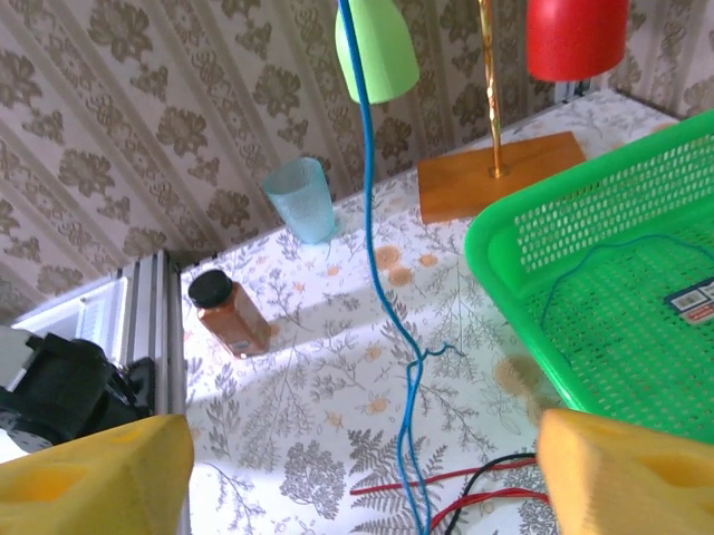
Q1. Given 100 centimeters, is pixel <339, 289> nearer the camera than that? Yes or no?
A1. Yes

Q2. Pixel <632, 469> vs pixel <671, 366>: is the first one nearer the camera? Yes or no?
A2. Yes

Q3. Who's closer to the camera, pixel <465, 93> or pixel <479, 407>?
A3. Pixel <479, 407>

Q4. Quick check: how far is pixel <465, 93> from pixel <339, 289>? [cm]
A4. 39.4 centimeters

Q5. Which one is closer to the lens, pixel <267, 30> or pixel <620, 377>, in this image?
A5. Pixel <620, 377>

